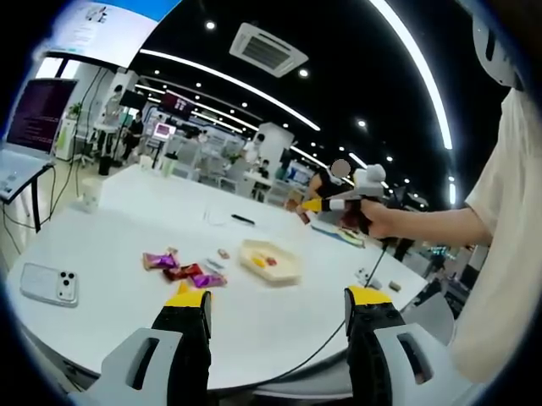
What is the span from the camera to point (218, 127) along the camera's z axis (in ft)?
16.903

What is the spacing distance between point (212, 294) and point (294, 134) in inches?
212.10

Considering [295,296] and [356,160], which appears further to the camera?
[356,160]

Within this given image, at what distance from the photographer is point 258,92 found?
331.8 cm

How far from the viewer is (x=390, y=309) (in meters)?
0.068

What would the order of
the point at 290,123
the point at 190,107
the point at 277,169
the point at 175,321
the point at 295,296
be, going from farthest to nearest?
the point at 290,123 > the point at 277,169 > the point at 190,107 > the point at 295,296 > the point at 175,321

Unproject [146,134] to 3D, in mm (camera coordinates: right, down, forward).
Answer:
(-3636, -2080, 3879)

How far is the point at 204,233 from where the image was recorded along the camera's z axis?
560mm

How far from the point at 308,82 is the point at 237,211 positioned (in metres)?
3.098

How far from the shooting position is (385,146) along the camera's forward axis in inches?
143.21

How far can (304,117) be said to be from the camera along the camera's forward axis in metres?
3.915

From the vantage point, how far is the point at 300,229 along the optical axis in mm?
1119

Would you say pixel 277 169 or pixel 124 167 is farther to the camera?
pixel 277 169

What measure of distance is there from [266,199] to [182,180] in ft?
7.094

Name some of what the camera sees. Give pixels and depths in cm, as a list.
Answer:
- white round table (127,228): 35.8 cm
- pale yellow shallow tray (269,260): 55.5 cm

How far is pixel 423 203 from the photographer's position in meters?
4.386

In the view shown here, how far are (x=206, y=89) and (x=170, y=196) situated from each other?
5292 mm

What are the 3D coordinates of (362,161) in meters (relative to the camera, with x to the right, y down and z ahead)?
(2.599, -1.330, 4.767)
